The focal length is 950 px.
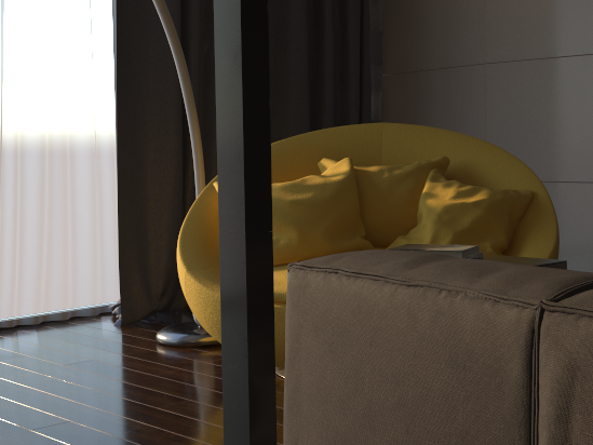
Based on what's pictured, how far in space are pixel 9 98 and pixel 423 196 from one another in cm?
227

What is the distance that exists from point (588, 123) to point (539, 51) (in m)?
0.53

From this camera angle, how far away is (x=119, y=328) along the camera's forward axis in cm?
500

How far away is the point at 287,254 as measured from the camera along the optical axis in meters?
3.77

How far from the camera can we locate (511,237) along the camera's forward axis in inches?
150

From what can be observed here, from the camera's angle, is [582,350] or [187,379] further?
[187,379]

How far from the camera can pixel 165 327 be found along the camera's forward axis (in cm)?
462

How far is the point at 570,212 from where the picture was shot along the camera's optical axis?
511 cm

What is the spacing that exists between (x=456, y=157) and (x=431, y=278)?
110 inches

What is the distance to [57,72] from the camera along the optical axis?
205 inches

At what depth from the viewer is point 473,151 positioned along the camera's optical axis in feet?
13.7

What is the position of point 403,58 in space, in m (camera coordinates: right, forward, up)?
(0.69, 6.22, 1.07)

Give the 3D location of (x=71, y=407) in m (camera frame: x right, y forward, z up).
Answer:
(-0.75, 3.47, -0.63)

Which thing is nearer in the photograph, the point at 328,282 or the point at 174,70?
the point at 328,282

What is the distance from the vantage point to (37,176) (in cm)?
512

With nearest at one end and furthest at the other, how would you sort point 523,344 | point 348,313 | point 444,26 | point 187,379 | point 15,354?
point 523,344
point 348,313
point 187,379
point 15,354
point 444,26

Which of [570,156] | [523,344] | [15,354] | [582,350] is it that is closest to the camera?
[582,350]

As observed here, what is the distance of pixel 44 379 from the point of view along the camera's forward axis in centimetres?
393

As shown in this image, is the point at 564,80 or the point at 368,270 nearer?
the point at 368,270

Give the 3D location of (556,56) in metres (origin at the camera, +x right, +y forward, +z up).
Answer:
(1.43, 5.12, 0.93)

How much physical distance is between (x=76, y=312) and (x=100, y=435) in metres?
2.33

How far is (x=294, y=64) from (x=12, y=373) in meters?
2.58

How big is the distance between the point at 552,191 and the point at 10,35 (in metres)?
2.90
